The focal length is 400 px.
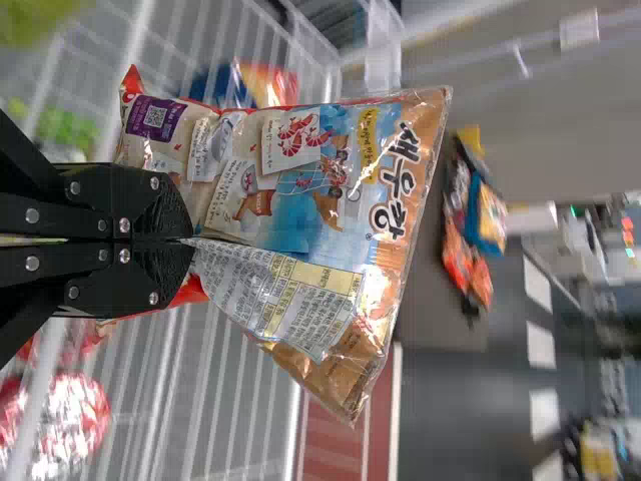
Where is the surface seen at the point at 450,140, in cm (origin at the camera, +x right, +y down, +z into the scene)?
(46.5, -36.2, 146.2)

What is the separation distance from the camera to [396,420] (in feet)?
7.973

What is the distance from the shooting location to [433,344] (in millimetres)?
1153

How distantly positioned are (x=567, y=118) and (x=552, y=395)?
6034 mm

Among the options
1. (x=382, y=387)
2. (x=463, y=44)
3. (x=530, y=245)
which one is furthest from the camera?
(x=530, y=245)

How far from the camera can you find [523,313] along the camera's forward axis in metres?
5.233

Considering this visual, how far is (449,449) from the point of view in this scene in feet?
10.018

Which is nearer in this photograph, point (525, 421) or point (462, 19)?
point (462, 19)

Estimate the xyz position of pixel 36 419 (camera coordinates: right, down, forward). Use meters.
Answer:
(-0.186, 0.117, 0.253)

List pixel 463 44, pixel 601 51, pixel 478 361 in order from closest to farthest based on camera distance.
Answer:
pixel 601 51 < pixel 463 44 < pixel 478 361

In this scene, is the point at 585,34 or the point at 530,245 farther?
the point at 530,245

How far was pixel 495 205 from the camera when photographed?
1394 mm

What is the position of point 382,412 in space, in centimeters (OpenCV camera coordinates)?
(34.0, 104.1, 234.3)

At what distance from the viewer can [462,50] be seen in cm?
173.3

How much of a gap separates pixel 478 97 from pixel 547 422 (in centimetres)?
580.6

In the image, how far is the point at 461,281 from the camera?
1308mm

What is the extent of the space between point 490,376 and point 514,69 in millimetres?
3408

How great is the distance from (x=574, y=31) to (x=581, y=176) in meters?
0.616

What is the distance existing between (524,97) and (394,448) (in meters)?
2.051

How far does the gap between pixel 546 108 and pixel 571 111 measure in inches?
3.21

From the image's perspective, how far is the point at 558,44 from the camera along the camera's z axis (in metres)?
1.429

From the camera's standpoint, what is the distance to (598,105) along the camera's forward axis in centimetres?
131.5

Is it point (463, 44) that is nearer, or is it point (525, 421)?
point (463, 44)
